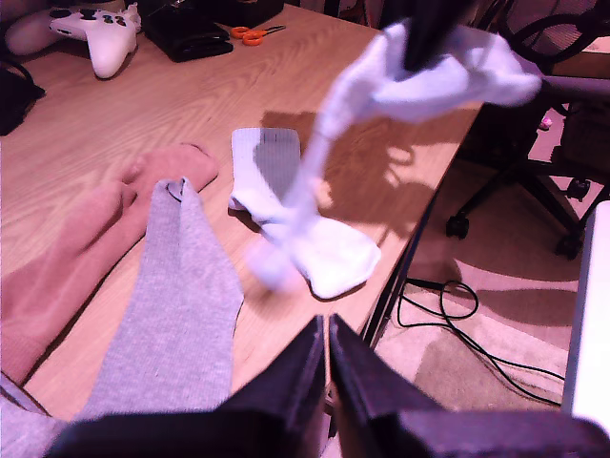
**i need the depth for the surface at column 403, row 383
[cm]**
8.9 centimetres

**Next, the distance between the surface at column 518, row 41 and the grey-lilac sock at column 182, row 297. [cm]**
124.9 centimetres

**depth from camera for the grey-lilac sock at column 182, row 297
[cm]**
31.2 centimetres

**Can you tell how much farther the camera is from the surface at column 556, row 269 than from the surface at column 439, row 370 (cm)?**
29.7 centimetres

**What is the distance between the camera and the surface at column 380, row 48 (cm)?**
24.0 centimetres

